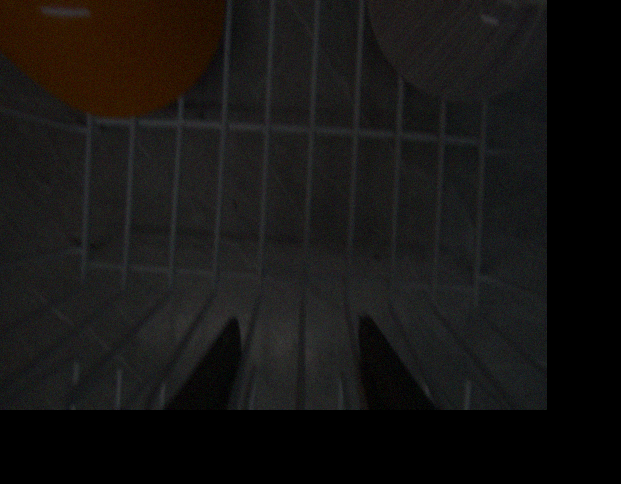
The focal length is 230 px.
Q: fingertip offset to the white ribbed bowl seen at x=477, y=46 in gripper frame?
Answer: I'd say 8.3 cm right, 9.9 cm up and 6.1 cm forward.
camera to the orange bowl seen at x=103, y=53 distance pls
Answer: The camera is 9.5 cm from the orange bowl seen at x=103, y=53.
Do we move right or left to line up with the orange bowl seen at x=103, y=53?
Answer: Should be left.
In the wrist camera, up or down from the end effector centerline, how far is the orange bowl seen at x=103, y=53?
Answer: Offset is 9.5 cm up.
